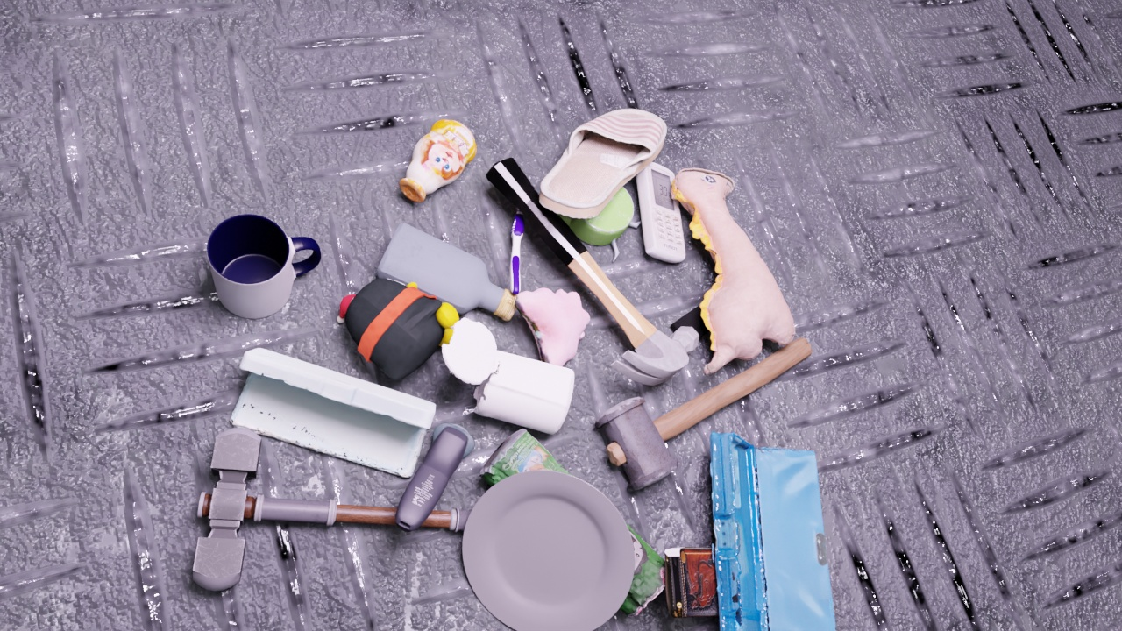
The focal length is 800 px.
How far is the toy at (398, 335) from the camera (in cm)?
86.9
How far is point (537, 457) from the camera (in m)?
0.822
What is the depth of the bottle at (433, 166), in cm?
97.1
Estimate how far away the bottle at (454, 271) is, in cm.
93.1
